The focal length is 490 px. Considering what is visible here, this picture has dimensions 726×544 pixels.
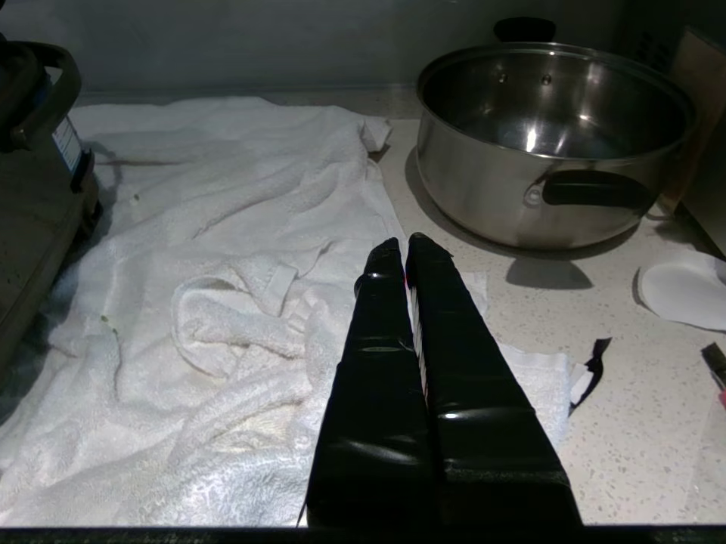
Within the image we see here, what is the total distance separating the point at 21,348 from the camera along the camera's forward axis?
0.392 meters

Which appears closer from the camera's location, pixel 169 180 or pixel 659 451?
pixel 659 451

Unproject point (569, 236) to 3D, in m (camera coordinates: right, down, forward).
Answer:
(0.184, -0.031, 0.431)

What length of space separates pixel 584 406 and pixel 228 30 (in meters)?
0.585

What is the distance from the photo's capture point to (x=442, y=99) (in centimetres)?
53.5

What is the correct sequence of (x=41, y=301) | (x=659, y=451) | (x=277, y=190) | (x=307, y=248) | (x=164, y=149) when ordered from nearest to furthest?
1. (x=659, y=451)
2. (x=41, y=301)
3. (x=307, y=248)
4. (x=277, y=190)
5. (x=164, y=149)

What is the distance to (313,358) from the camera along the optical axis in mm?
340

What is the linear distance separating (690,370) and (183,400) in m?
0.383

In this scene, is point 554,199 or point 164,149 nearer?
point 554,199

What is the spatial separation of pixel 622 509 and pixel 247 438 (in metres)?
0.239

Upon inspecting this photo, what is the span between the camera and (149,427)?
0.334m

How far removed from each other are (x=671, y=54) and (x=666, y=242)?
0.658 ft

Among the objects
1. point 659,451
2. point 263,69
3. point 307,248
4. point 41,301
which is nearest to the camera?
point 659,451

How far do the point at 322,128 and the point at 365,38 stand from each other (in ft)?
0.454

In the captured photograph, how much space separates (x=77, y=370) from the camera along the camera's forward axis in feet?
1.193

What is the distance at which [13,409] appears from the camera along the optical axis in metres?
0.354

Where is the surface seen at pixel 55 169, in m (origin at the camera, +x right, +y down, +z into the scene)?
(-0.252, -0.084, 0.408)

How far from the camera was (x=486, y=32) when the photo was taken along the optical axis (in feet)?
2.028

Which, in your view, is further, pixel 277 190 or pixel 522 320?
pixel 277 190

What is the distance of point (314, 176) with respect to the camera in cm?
54.2

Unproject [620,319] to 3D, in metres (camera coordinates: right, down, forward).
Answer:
(0.218, 0.041, 0.409)

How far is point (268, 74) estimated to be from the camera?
65.6 centimetres

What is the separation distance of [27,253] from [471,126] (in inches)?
17.54
